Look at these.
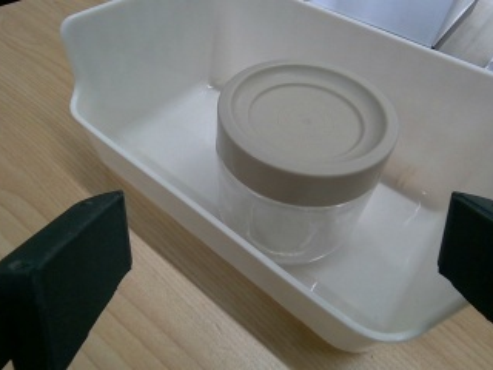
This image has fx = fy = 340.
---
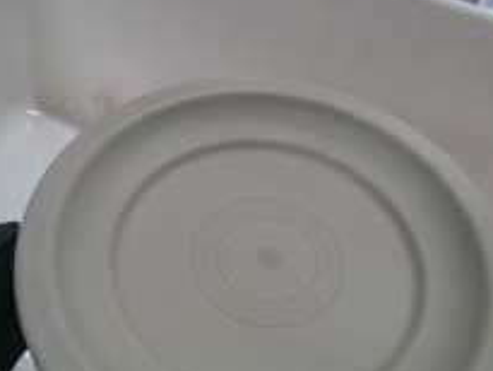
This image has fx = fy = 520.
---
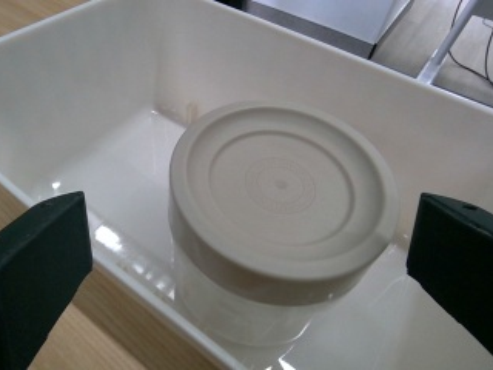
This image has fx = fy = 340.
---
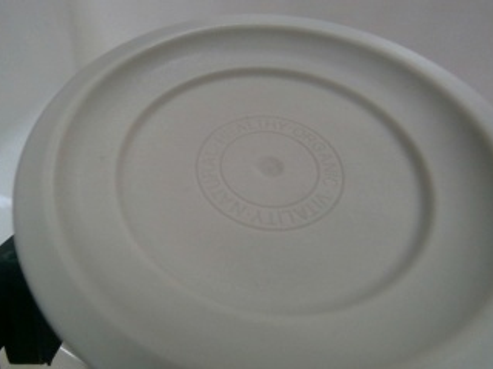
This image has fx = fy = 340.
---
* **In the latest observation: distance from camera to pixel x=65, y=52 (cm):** 17
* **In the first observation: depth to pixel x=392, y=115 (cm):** 14
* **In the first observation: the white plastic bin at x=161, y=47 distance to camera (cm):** 24
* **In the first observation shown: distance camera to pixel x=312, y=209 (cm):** 13
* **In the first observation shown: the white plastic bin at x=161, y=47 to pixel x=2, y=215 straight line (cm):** 15
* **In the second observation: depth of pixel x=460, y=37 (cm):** 14
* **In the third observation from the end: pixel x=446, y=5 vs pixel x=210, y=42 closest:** pixel x=446, y=5
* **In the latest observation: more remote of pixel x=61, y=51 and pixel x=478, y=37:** pixel x=61, y=51
